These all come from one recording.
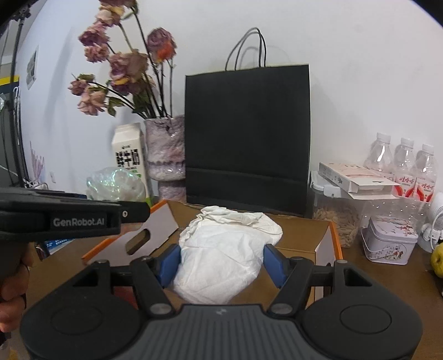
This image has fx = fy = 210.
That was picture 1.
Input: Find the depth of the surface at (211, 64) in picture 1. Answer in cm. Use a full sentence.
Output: The surface at (211, 64) in picture 1 has a depth from the camera of 43.4cm.
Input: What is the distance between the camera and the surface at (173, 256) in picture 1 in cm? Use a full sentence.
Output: By my estimate, the surface at (173, 256) in picture 1 is 11.9cm from the camera.
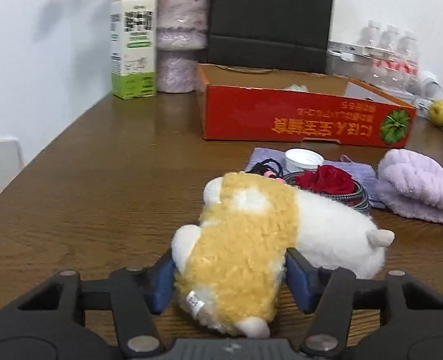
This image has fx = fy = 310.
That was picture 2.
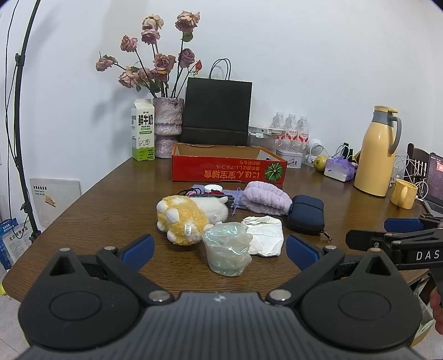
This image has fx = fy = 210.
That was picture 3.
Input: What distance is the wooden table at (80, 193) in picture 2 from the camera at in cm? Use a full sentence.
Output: Along the camera's viewing axis, the wooden table at (80, 193) in picture 2 is 26.3cm out.
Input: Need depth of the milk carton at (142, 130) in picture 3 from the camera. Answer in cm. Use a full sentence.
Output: By my estimate, the milk carton at (142, 130) in picture 3 is 71.0cm from the camera.
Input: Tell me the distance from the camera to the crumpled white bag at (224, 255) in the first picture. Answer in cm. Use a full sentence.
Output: The range from the camera to the crumpled white bag at (224, 255) in the first picture is 13.0cm.
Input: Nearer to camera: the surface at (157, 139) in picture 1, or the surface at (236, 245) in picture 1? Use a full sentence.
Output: For the surface at (157, 139) in picture 1 versus the surface at (236, 245) in picture 1, closer to the camera is the surface at (236, 245) in picture 1.
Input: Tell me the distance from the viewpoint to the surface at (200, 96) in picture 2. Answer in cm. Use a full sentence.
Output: The distance from the camera to the surface at (200, 96) in picture 2 is 44.8cm.
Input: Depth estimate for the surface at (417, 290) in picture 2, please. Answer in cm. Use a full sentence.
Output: Looking through the camera, the surface at (417, 290) in picture 2 is about 7.8cm away.
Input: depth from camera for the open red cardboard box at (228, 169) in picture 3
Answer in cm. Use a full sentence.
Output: The open red cardboard box at (228, 169) in picture 3 has a depth from the camera of 56.1cm.
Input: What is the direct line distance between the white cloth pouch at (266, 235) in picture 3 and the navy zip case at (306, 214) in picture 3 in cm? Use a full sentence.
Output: Going straight from the white cloth pouch at (266, 235) in picture 3 to the navy zip case at (306, 214) in picture 3 covers 10.2cm.
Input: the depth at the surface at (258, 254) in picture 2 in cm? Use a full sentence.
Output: The distance from the camera to the surface at (258, 254) in picture 2 is 13.3cm.
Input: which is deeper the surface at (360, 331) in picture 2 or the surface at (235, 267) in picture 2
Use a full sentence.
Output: Between the surface at (360, 331) in picture 2 and the surface at (235, 267) in picture 2, the greater distance from the camera belongs to the surface at (360, 331) in picture 2.
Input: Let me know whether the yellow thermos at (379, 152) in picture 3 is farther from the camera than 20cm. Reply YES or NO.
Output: YES
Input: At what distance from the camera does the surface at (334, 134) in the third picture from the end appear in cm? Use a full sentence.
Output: Along the camera's viewing axis, the surface at (334, 134) in the third picture from the end is 38.2cm out.
